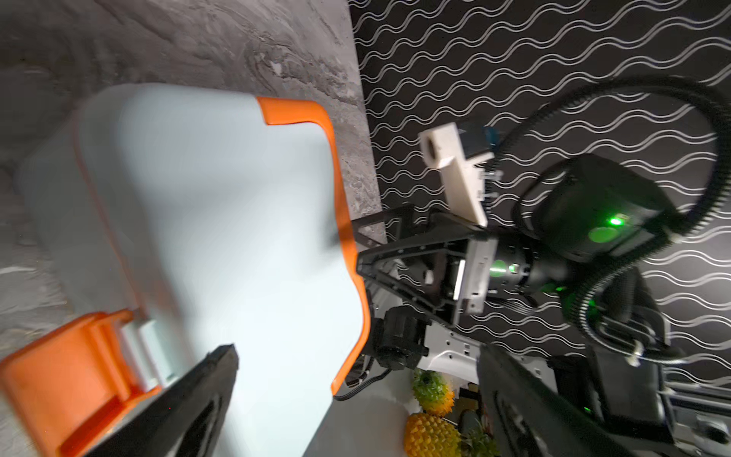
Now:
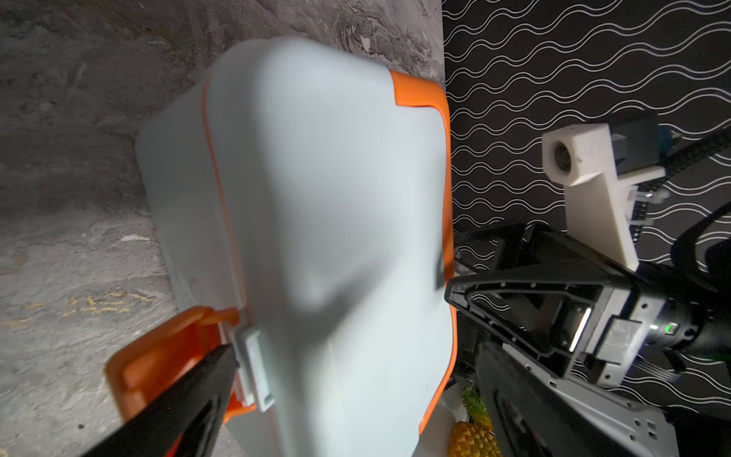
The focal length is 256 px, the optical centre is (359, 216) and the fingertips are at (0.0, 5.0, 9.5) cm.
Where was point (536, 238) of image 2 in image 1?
[434, 215]
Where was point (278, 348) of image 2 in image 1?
[173, 331]
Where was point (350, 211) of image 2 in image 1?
[225, 214]
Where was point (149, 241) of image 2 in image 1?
[34, 271]
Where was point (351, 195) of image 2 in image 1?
[225, 201]
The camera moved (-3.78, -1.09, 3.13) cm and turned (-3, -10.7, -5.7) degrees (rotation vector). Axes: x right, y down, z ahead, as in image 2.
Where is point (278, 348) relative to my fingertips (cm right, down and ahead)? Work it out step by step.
In image 1: (173, 331)
Lens distortion: small
Corrected for the turn = (173, 331) rotated by (3, 10.7, 5.7) degrees = (232, 290)
Disparity in y = 290 − 348 = -58 px
Pixels from centre = 290 − 216 = 74 px
Depth = (focal length × move down − pixels from centre × move ahead) / disparity = (256 × (-1.09) − 74 × 3.13) / (-58) = (-279.04 − 231.62) / (-58) = -510.66 / (-58) = 8.8 cm
Right of the camera ≈ -2.8 cm
Down from the camera ≈ 4.2 cm
From the fingertips = (right, down, depth) − fingertips = (-2.8, 4.2, 8.8) − (0.0, 5.0, 9.5) = (-2.8, -0.8, -0.7) cm
If I closed now, would that point be between the fingertips? maybe
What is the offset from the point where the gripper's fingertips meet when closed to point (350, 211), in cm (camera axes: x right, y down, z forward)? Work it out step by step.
In image 1: (225, 214)
Lens distortion: small
Corrected for the turn = (225, 214) rotated by (3, 10.7, 5.7) degrees = (282, 191)
Disparity in x = 282 − 350 = -68 px
Pixels from centre = 282 − 359 = -77 px
Depth = (focal length × move right − pixels from centre × move ahead) / disparity = (256 × (-3.78) − (-77) × 3.13) / (-68) = (-967.68 − (-241.01)) / (-68) = -726.67 / (-68) = 10.7 cm
Right of the camera = (x − centre x) × depth / focal length = (350 − 359) × 10.7 / 256 = -0.4 cm
Down from the camera = (y − centre y) × depth / focal length = (211 − 216) × 10.7 / 256 = -0.2 cm
From the fingertips = (right, down, depth) − fingertips = (-0.4, -0.2, 10.7) − (0.0, 5.0, 9.5) = (-0.4, -5.2, 1.2) cm
If I closed now, would that point be between the fingertips? no
